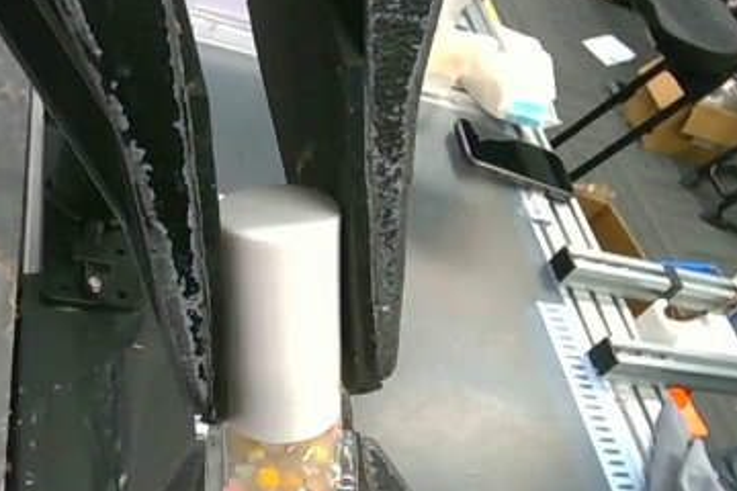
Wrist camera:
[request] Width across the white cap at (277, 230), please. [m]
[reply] ~0.014 m.
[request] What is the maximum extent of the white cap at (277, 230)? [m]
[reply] ~0.033 m.
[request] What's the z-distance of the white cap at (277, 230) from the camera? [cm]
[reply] ~9.3 cm.
